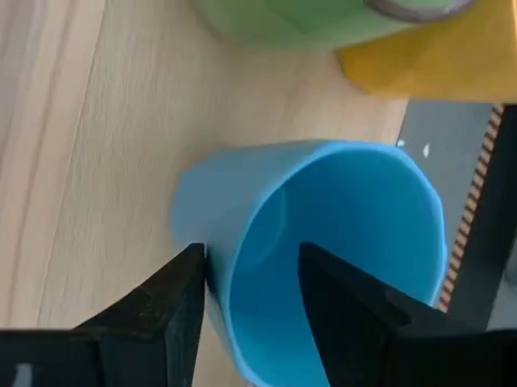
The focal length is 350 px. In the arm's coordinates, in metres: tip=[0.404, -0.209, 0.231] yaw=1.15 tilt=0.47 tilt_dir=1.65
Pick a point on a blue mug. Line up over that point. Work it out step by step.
Blue mug: at (340, 195)
Going straight down, the gripper lands at: (185, 214)
Gap right in the image ~ 0.054 m
Gap up in the image ~ 0.012 m
Image right, in the arm's axes = (cos(yaw), sin(yaw)) = (cos(1.15), sin(1.15)) = (0.408, 0.913)
Image up, in the arm's axes = (-sin(yaw), cos(yaw)) = (-0.913, 0.408)
Move = gap right * image right + gap up * image up = 0.054 * (0.408, 0.913) + 0.012 * (-0.913, 0.408) = (0.011, 0.054) m
Goal = tip + move = (0.404, -0.209) + (0.011, 0.054) = (0.415, -0.155) m
Distance to move = sqrt(0.011**2 + 0.054**2) = 0.055 m
Lined up before the move (within 0.02 m)? 0.055 >= 0.02, so no
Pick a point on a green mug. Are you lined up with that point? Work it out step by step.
Green mug: at (283, 23)
Going straight down, the gripper lands at: (185, 214)
Gap right in the image ~ 0.020 m
Gap up in the image ~ 0.076 m
Image right, in the arm's axes = (cos(yaw), sin(yaw)) = (cos(1.15), sin(1.15)) = (0.408, 0.913)
Image up, in the arm's axes = (-sin(yaw), cos(yaw)) = (-0.913, 0.408)
Move = gap right * image right + gap up * image up = 0.020 * (0.408, 0.913) + 0.076 * (-0.913, 0.408) = (-0.061, 0.049) m
Goal = tip + move = (0.404, -0.209) + (-0.061, 0.049) = (0.343, -0.160) m
Distance to move = sqrt((-0.061)**2 + 0.049**2) = 0.078 m
Lined up (within 0.02 m)? 0.078 >= 0.02, so no
